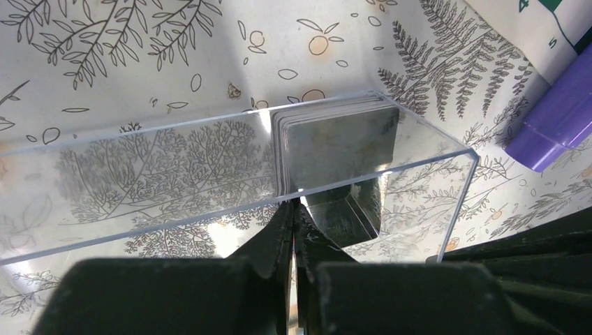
Q: Estimate how far from the lens the spot at (478,28) is. Use millimetres. Leave out the unit.
A: 145
Q: I'm checking: the spot at (553,203) further than 150mm from the camera? True or false?
A: true
Q: Looking at this photo, what's the depth of the spot at (360,203) (millimetres)? Leave out the unit.
A: 155
Q: Give an estimate of the distance between the spot at (543,38) and the spot at (254,76). Use millimetres. Leave out the unit.
A: 154
Q: What's the distance from my viewpoint to the spot at (543,38) (millimetres)? Leave out the unit.
A: 157
Q: Which is the more faraway one, the spot at (336,40) or the spot at (368,299)?
A: spot at (336,40)
Q: what is distance of the spot at (254,76) to the camera
Use millimetres. Leave out the unit.
A: 126
Q: From the spot at (478,28), how far is the spot at (360,203) (millimetres)? Leave out the unit.
A: 103
